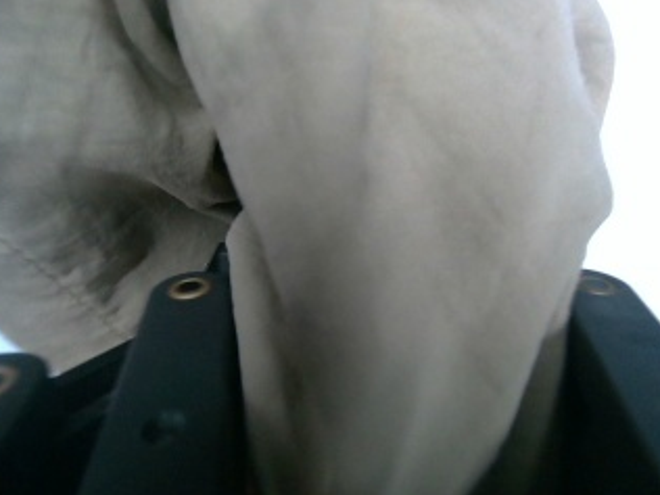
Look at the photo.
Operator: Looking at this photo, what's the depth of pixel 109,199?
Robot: 10.6 cm.
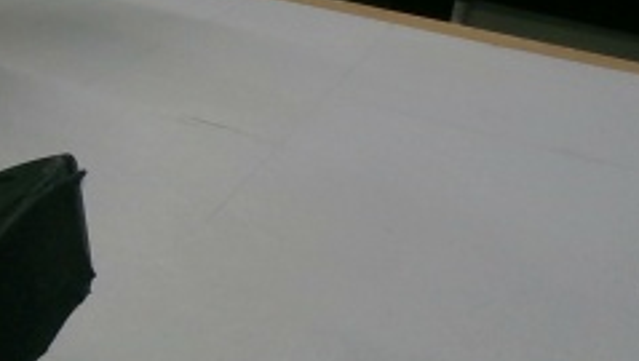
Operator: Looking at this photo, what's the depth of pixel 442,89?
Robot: 34.9 cm.
